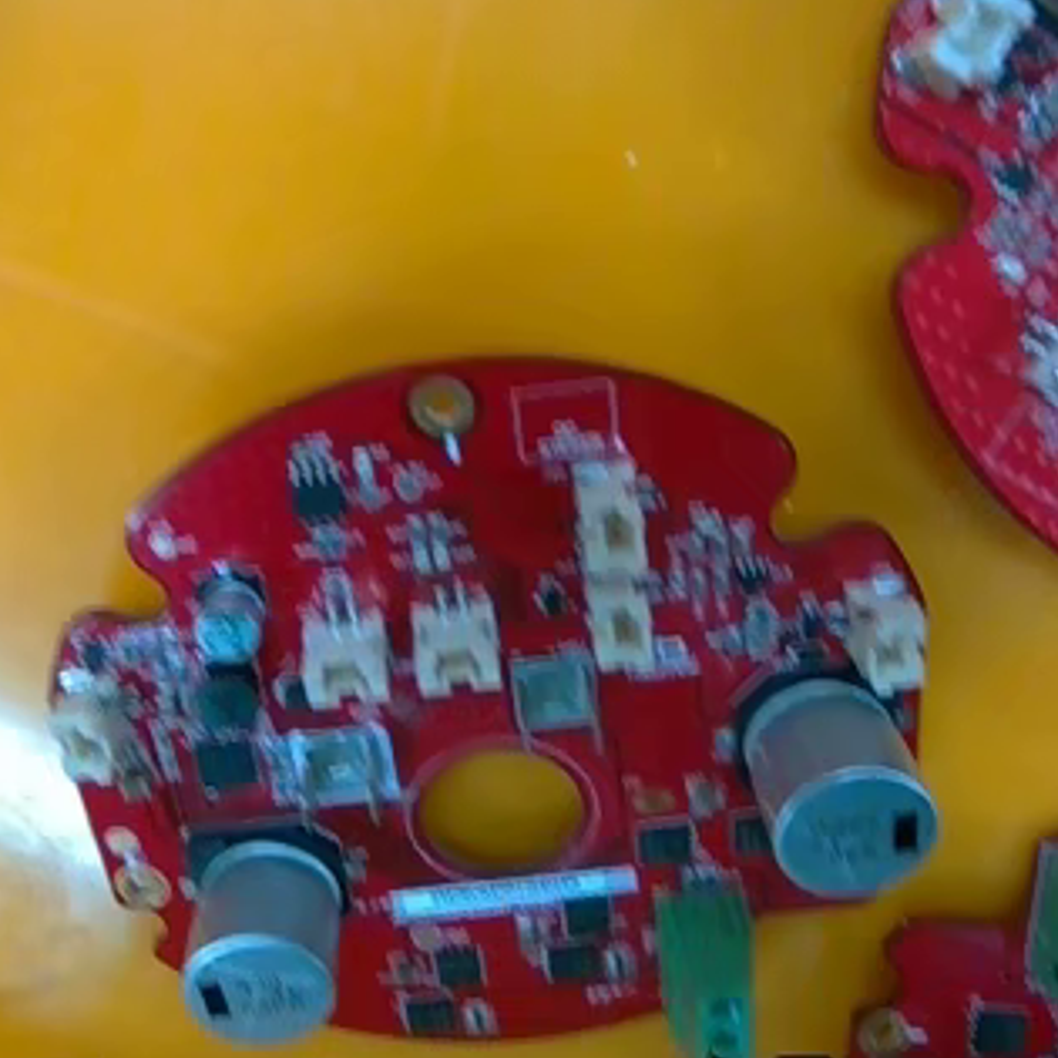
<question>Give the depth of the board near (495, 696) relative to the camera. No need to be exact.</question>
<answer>138 mm</answer>
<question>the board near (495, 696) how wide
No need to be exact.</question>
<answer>86 mm</answer>
